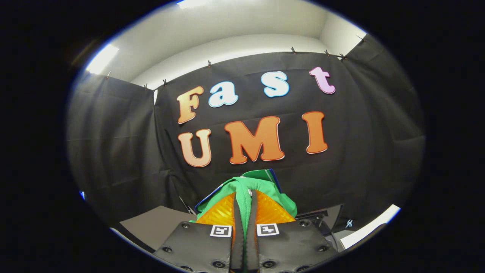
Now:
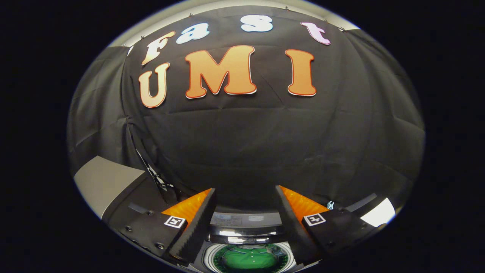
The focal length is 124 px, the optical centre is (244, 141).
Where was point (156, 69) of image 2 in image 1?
[197, 133]
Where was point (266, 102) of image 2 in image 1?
[292, 163]
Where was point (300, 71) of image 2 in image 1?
[314, 132]
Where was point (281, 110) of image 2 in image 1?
[303, 166]
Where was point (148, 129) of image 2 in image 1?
[192, 182]
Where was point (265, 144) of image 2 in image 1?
[294, 191]
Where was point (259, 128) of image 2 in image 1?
[289, 181]
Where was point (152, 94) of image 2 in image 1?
[196, 156]
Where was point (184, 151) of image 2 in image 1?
hidden
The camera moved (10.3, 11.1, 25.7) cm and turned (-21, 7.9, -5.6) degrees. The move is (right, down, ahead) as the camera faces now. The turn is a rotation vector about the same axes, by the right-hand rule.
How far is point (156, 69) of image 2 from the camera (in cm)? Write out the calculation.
In image 1: (197, 133)
Lens distortion: too large to triangulate
Depth by eye ≈ 53.0 cm
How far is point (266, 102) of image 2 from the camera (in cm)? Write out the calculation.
In image 1: (292, 163)
Lens distortion: too large to triangulate
Depth by eye ≈ 58.7 cm
